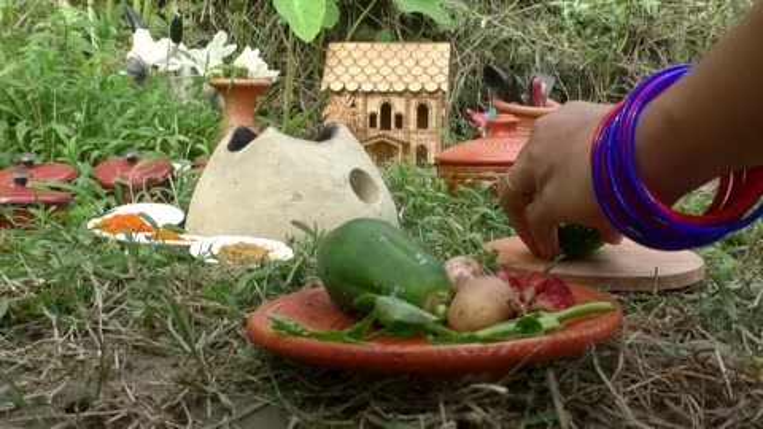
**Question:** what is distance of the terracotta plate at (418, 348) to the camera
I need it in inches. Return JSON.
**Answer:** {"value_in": 23.5}

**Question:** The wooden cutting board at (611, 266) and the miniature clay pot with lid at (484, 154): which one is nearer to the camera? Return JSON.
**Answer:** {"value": "wooden cutting board"}

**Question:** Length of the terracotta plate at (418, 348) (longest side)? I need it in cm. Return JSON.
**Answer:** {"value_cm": 12.8}

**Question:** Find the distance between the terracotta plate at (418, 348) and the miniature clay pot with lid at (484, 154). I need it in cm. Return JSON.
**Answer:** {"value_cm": 49.2}

